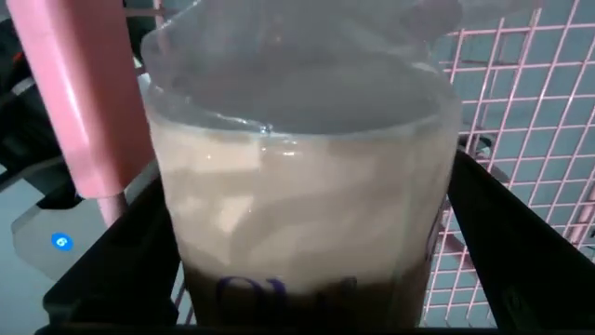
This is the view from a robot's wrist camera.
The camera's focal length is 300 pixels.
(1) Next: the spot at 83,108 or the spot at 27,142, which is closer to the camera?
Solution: spot at 83,108
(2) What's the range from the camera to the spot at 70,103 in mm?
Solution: 90
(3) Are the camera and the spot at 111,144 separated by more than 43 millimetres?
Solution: yes
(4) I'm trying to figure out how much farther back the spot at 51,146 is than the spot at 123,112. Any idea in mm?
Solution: 552
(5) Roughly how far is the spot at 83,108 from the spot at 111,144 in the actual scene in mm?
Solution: 14
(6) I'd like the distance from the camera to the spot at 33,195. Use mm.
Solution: 901
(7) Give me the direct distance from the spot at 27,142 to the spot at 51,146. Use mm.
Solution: 47
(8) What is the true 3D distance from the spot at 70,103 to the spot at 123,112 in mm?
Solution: 17
